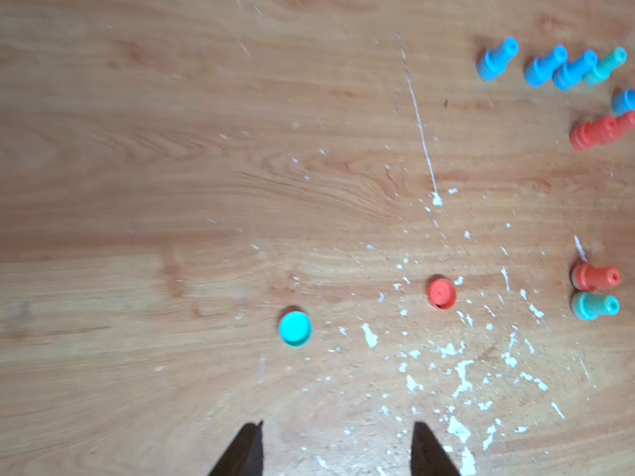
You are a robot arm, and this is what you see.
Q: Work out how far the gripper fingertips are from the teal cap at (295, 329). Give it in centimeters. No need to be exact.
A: 18 cm.
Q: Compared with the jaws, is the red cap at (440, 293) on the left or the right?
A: Right.
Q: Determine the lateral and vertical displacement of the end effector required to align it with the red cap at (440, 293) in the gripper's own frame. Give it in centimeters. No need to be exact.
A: Right 10 cm, down 9 cm.
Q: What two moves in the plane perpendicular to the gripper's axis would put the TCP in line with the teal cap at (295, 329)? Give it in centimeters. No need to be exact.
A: Left 3 cm, down 9 cm.
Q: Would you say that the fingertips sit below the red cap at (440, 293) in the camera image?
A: Yes.
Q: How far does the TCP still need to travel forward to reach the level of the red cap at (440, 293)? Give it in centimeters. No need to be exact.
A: 20 cm.
